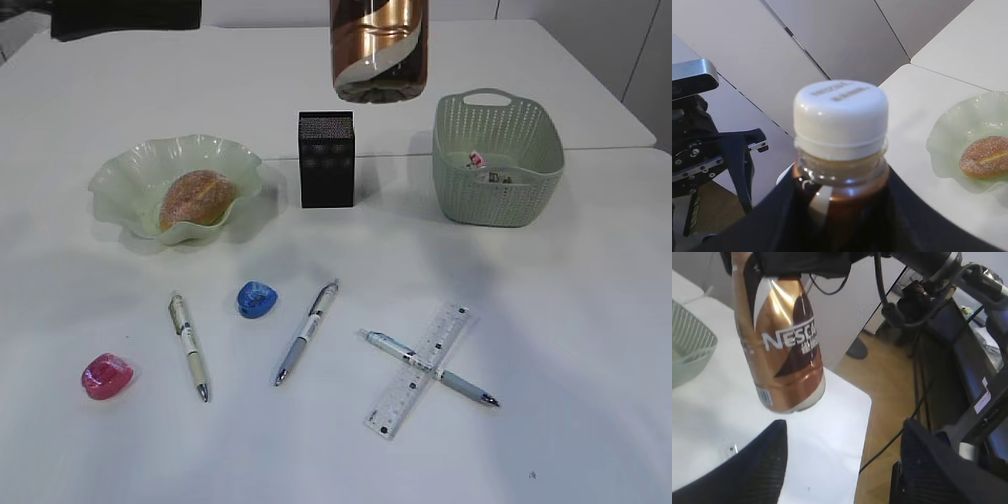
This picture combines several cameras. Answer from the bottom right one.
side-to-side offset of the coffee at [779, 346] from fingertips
4.8cm left
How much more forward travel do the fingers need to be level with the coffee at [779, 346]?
8.4cm
